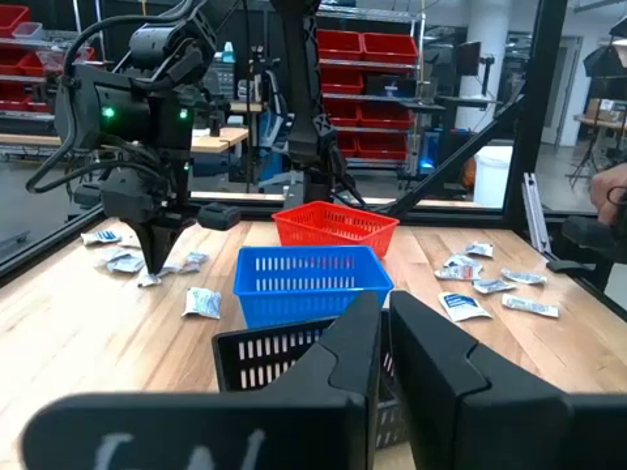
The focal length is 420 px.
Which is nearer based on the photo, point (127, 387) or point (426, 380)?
point (426, 380)

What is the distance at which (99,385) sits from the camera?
0.367 meters

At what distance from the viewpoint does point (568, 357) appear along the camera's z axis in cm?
39.5

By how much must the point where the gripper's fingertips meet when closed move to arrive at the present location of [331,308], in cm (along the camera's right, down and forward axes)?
(-0.1, 5.1, 30.0)

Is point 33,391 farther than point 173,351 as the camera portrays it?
No

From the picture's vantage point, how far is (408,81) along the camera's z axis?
261.8cm

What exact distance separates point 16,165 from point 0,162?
0.109m

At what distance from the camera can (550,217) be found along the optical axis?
694 millimetres

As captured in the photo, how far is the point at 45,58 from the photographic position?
2.634 meters

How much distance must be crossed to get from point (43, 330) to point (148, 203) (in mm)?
165

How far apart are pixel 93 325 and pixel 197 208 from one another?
16.3 centimetres

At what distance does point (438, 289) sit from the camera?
1.725ft

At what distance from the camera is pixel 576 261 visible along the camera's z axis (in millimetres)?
634

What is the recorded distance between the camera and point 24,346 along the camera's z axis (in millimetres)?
419

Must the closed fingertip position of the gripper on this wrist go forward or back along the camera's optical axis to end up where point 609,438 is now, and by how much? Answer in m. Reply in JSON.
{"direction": "back", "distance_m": 0.074}

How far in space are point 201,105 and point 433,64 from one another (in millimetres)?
2940

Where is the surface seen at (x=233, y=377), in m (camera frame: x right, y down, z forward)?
(-0.059, 0.106, 0.319)

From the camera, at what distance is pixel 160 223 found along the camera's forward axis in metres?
0.490

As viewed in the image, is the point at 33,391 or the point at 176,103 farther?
the point at 176,103

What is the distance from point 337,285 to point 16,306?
0.355 meters

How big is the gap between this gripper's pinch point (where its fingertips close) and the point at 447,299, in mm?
417

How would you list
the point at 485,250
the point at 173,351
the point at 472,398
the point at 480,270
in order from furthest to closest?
the point at 485,250
the point at 480,270
the point at 173,351
the point at 472,398

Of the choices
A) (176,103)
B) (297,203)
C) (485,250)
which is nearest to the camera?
(176,103)

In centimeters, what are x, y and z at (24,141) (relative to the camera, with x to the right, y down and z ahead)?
(-112.8, -36.6, 174.6)

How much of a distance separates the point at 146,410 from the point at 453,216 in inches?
31.46

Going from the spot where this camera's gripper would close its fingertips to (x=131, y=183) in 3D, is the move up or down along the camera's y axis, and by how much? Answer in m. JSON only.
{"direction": "up", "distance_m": 0.072}

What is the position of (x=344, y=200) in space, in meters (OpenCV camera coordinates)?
(0.055, -0.060, 0.738)
